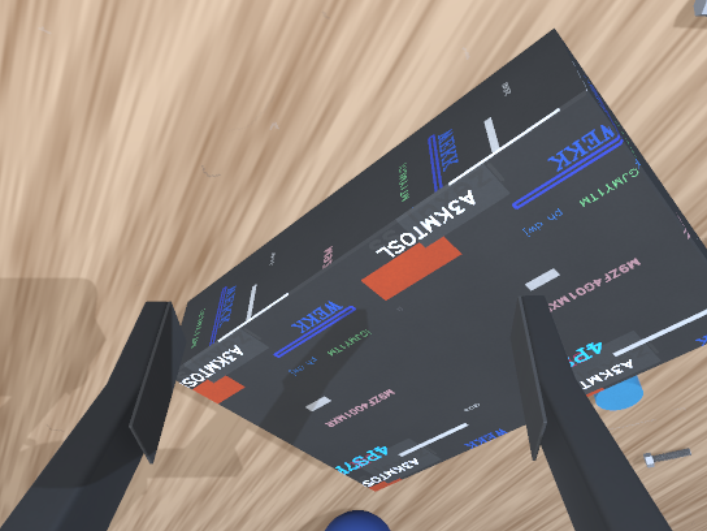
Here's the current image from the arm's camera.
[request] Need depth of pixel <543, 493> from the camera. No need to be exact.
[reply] ~14 inches
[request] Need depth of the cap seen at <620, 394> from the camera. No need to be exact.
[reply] ~11 inches
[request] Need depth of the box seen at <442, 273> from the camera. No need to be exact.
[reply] ~7 inches
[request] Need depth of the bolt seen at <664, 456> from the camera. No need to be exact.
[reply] ~13 inches
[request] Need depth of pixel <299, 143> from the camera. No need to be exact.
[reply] ~8 inches
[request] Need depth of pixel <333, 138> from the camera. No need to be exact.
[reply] ~8 inches
